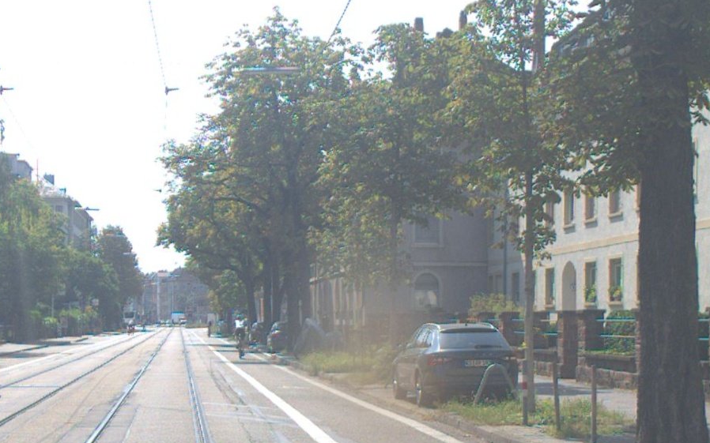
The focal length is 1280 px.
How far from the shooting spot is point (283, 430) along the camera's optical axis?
1799 centimetres

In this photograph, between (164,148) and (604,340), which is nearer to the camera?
(604,340)

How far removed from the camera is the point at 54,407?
896 inches

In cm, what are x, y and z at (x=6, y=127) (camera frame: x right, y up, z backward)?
(-1847, 480, -6685)

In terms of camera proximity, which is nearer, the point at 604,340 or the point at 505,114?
the point at 505,114

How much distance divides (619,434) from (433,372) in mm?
6601

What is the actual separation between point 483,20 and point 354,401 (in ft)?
27.8

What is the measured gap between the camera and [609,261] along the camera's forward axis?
4659 cm

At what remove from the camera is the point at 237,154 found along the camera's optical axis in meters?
53.3

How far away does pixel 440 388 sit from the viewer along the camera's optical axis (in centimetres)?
2313

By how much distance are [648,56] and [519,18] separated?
7.40 metres

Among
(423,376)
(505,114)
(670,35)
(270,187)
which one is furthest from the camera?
(270,187)

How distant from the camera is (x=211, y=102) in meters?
53.7

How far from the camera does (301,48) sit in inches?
2128

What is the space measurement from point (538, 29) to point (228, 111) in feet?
114

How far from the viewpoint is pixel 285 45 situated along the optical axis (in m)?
53.7

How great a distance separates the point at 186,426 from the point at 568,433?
5589mm

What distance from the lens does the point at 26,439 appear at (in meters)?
16.1

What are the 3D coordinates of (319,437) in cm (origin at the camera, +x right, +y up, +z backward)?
(-46, -274, -1689)

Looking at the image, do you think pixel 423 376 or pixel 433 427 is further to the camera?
pixel 423 376

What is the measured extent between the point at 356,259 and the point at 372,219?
5190 mm

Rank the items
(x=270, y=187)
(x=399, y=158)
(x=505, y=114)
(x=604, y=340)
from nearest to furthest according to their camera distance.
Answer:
(x=505, y=114) → (x=604, y=340) → (x=399, y=158) → (x=270, y=187)

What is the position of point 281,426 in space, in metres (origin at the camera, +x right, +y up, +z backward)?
(-1.08, -2.88, -18.69)
